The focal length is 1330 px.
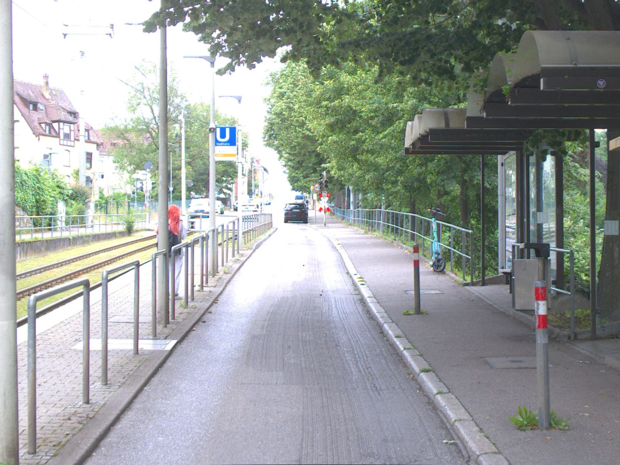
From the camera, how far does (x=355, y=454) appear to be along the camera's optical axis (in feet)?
27.0

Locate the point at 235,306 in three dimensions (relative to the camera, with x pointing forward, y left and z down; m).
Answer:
(19.58, 1.09, 1.09)

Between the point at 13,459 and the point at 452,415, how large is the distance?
369 cm

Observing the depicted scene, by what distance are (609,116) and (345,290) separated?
432 inches

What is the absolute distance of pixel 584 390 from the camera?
1039cm

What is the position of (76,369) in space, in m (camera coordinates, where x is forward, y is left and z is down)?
(11.87, 2.09, 1.21)

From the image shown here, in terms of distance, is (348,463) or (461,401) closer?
(348,463)

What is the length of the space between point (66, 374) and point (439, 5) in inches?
430

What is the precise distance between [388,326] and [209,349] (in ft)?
11.7

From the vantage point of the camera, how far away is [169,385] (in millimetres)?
11212

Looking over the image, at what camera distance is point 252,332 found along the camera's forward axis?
15842mm

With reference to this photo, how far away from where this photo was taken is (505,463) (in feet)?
25.2

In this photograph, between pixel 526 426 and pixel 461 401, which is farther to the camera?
pixel 461 401

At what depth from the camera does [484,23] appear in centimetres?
1719

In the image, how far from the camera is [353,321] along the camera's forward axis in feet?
57.1

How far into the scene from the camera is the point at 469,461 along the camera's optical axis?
8.20m

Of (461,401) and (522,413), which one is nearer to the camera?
(522,413)

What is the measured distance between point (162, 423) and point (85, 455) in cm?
137

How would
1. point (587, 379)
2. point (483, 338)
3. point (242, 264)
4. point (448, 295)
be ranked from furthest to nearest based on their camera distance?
point (242, 264), point (448, 295), point (483, 338), point (587, 379)

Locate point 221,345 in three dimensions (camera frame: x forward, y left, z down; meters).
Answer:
(14.34, 0.95, 1.21)

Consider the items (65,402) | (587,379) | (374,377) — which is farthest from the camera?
(374,377)

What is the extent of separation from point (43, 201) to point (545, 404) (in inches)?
2157

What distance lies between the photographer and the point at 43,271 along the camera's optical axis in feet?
137
